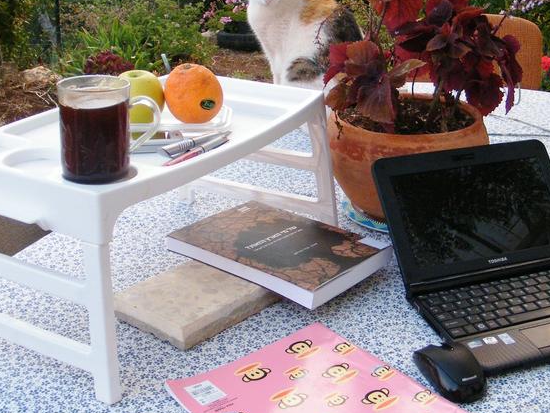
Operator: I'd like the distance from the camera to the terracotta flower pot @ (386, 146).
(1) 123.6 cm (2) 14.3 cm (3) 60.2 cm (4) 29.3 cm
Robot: 1
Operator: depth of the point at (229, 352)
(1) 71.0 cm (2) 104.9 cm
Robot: 2
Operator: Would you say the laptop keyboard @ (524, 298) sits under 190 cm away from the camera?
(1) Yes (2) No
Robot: 1
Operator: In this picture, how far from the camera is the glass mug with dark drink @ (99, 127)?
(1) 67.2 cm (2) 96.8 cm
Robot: 2
